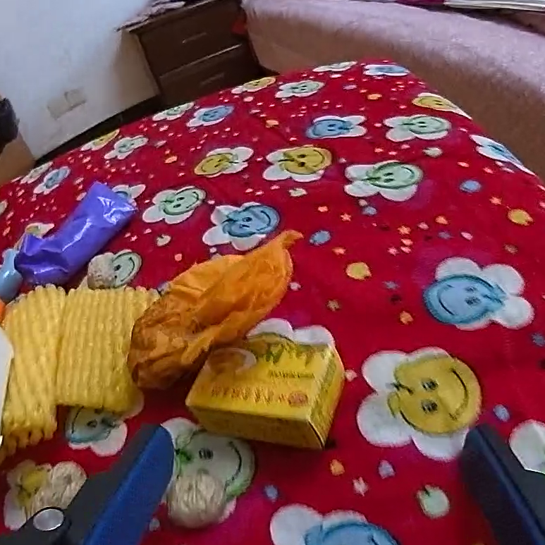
Which would survive longer if the image were gradually cropped from the right: the purple wrapper or the pale nut shell?
A. the purple wrapper
B. the pale nut shell
Answer: A
If a strip of tape covers one side edge of the picture far enough to hide the purple wrapper but not the pale nut shell, which edge is it on: right or left?
A. left
B. right
Answer: A
